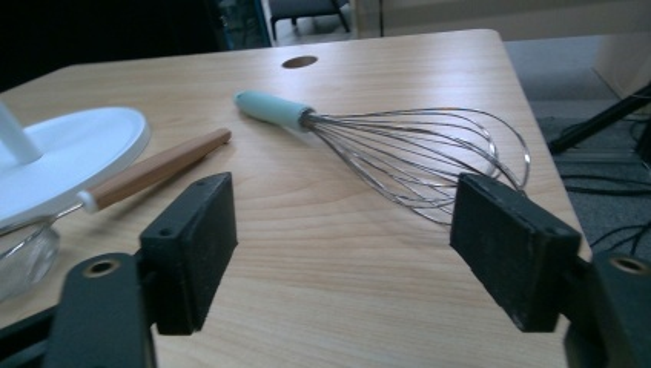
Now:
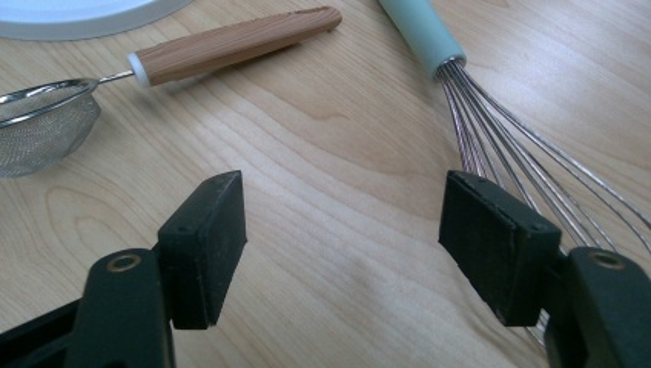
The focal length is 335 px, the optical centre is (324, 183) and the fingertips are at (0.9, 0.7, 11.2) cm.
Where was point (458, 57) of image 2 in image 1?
[306, 109]
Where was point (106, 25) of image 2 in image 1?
[61, 200]
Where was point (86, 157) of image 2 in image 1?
[50, 282]
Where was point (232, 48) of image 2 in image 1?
[156, 164]
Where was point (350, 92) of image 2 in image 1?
[252, 164]
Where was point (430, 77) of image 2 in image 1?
[299, 129]
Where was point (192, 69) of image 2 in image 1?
[129, 187]
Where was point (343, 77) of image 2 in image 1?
[244, 160]
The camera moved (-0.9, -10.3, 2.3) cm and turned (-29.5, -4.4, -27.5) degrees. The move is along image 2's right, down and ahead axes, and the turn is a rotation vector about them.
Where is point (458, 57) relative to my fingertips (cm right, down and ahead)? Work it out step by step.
Same point in image 1: (306, 109)
Lens distortion: small
Corrected for the turn = (306, 109) rotated by (29.5, 4.4, 27.5) degrees = (428, -103)
Disparity in y = -103 − 57 = -160 px
Pixels from centre = -103 − 183 = -286 px
Depth = (focal length × move down − pixels from centre × move ahead) / disparity = (335 × (-10.3) − (-286) × 2.3) / (-160) = (-3450.5 − (-657.8)) / (-160) = -2792.7 / (-160) = 17.5 cm
Right of the camera = (x − centre x) × depth / focal length = (458 − 324) × 17.5 / 335 = 7.0 cm
Down from the camera = (y − centre y) × depth / focal length = (57 − 183) × 17.5 / 335 = -6.6 cm
Offset = (right, down, depth) − fingertips = (7.0, -6.6, 17.5) − (0.9, 0.7, 11.2) = (6.1, -7.3, 6.3) cm
Between the fingers? no
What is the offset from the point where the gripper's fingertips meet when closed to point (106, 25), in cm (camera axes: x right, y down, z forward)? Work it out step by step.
Same point in image 1: (61, 200)
Lens distortion: small
Corrected for the turn = (61, 200) rotated by (29.5, 4.4, 27.5) degrees = (117, -121)
Disparity in y = -121 − 25 = -146 px
Pixels from centre = -121 − 183 = -304 px
Depth = (focal length × move down − pixels from centre × move ahead) / disparity = (335 × (-10.3) − (-304) × 2.3) / (-146) = (-3450.5 − (-699.2)) / (-146) = -2751.3 / (-146) = 18.8 cm
Right of the camera ≈ -12.4 cm
Down from the camera ≈ -9.0 cm
Offset = (right, down, depth) − fingertips = (-12.4, -9.0, 18.8) − (0.9, 0.7, 11.2) = (-13.3, -9.7, 7.6) cm
Between the fingers? no
